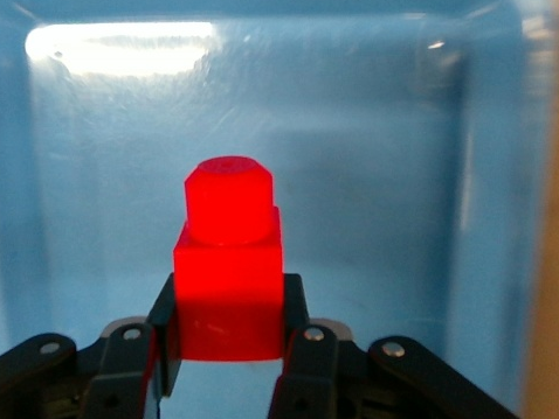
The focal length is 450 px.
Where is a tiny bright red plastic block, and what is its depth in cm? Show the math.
Position in the image: (228, 249)
Endpoints: (228, 156), (228, 360)
Apparent size = 360 - 156 = 204 px
True size: about 5.9 cm
Depth = focal length * true size / apparent size = 450 * 5.9 / 204 = 13.0 cm
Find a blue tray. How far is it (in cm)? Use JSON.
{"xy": [384, 77], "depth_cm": 22.4}
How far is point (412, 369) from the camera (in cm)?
10.2
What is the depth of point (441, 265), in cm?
24.3
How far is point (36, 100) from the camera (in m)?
0.23
